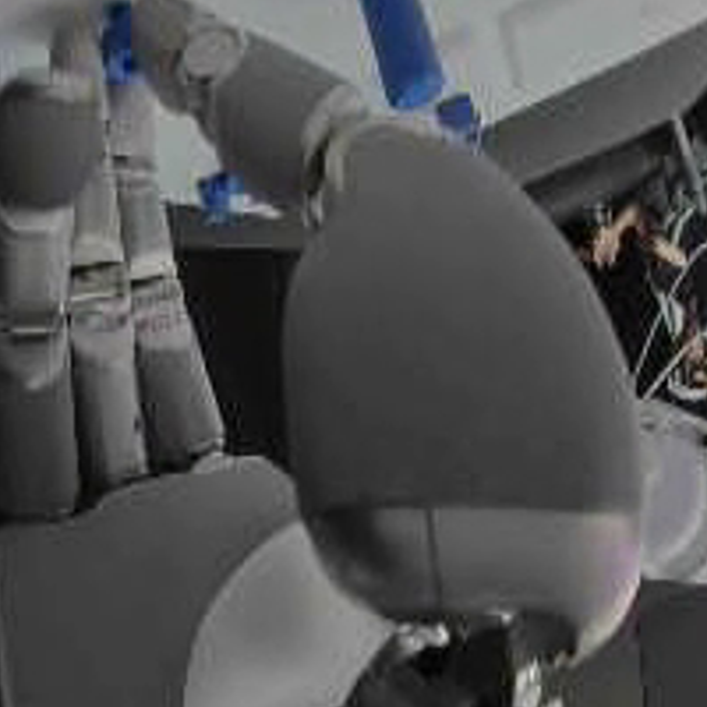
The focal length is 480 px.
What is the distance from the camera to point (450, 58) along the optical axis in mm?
216

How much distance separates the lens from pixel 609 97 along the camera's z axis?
397 mm

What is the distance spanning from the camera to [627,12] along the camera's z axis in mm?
215

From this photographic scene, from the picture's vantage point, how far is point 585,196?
136.5 cm

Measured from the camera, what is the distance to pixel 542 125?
0.414m

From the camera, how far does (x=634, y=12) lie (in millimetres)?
217

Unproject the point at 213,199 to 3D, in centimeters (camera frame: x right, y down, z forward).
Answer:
(-8.2, -7.2, 26.5)

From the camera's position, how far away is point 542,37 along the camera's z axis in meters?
0.214

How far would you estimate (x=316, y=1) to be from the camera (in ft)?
0.449

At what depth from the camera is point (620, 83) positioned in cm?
36.5
